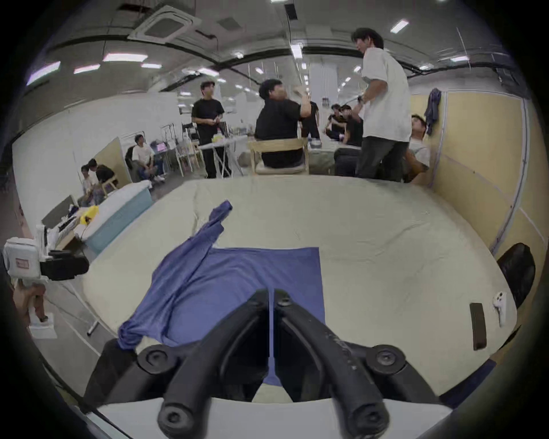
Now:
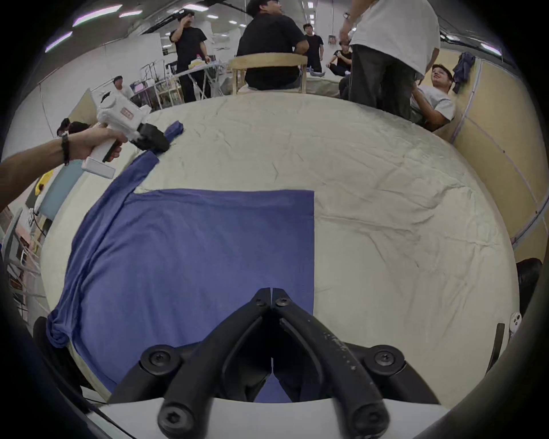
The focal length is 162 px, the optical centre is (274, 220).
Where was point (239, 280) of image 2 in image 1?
[289, 283]
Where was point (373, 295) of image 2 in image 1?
[348, 285]
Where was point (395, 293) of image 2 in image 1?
[360, 285]
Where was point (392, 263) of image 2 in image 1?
[357, 273]
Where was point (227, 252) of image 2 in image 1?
[282, 273]
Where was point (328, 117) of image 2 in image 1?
[325, 197]
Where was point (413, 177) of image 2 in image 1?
[377, 229]
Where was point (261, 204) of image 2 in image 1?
[294, 253]
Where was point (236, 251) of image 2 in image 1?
[287, 273]
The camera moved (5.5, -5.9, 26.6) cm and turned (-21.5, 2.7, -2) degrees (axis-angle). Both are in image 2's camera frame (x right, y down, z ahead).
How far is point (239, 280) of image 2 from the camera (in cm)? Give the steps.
Match in image 1: (289, 283)
Lens distortion: small
Corrected for the turn = (289, 283) rotated by (21.5, -2.7, 2) degrees = (279, 220)
Shift in y = 220 - 280 = -60 px
Pixels from centre = 220 - 220 = 0 px
Depth = (focal length · move down - pixels from centre · move ahead) / shift = (162 · (-5.9) - 0 · 26.6) / (-60) = (-955.8 - 0) / (-60) = -955.8 / (-60) = 15.9 cm
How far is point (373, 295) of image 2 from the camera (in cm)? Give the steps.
Match in image 1: (348, 285)
Lens distortion: too large to triangulate
Estimated depth ≈ 14.9 cm
